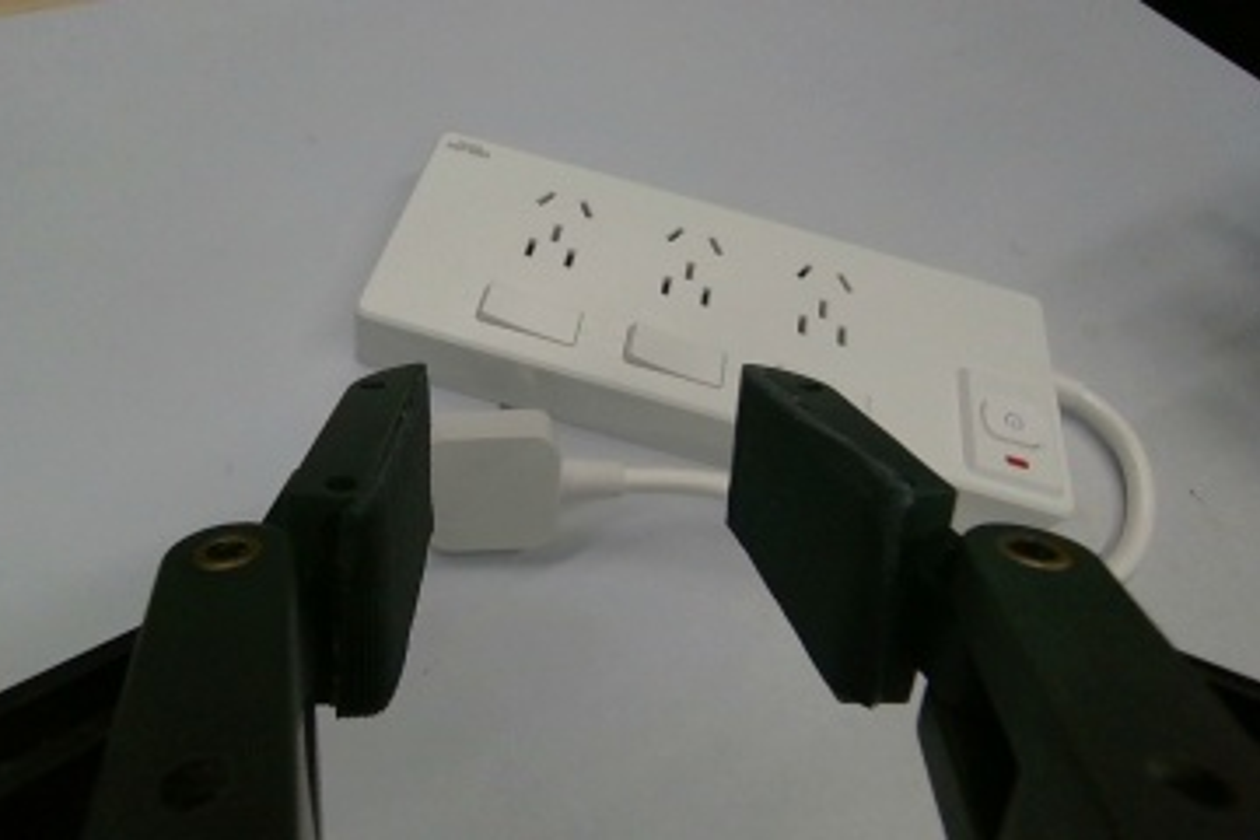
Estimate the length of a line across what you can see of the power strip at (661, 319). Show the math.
Real size ≈ 21.0 cm
Opposite edges: (391, 244), (1058, 431)
Size in pixels = √((1058 − 391)² + (431 − 244)²) = 693 px
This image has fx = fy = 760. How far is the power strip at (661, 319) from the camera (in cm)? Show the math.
Depth = focal length × real size / size in pixels = 760 × 21.0 / 693 = 23.0 cm
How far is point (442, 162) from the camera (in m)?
0.254
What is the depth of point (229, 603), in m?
0.065
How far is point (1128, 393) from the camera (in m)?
0.275
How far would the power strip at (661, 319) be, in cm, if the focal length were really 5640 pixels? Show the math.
Depth = focal length × real size / size in pixels = 5640 × 21.0 / 693 = 170.9 cm
